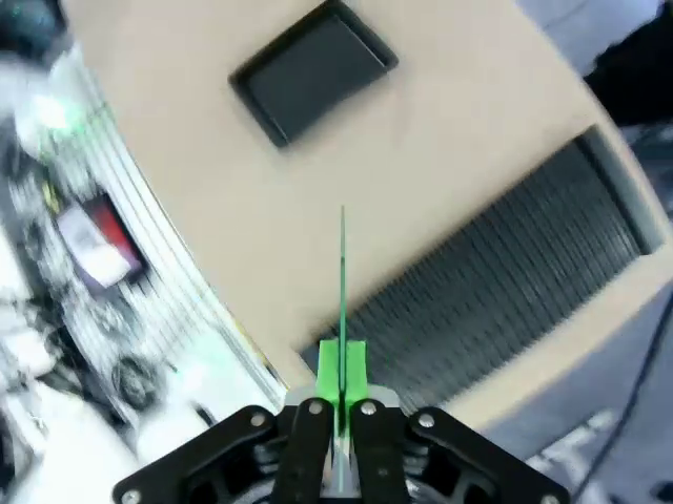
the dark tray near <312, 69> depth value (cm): 46.4
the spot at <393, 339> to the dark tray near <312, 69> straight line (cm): 37.4
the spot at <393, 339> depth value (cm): 46.2
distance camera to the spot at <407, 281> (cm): 45.1
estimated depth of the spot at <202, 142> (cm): 51.1
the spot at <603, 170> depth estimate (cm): 36.6
